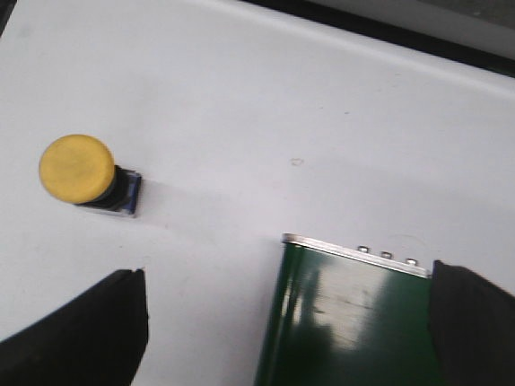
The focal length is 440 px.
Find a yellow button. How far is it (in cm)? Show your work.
Position in the image: (76, 165)
Opposite edges: (77, 135), (77, 203)
Size in the image = 203 - 135 = 68 px
Actual size ≈ 3.7 cm
Depth = focal length × actual size / size in the image = 440 × 3.7 / 68 = 23.9 cm
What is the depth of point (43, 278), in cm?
29.0
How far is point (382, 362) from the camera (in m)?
0.233
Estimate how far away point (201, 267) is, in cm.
30.1
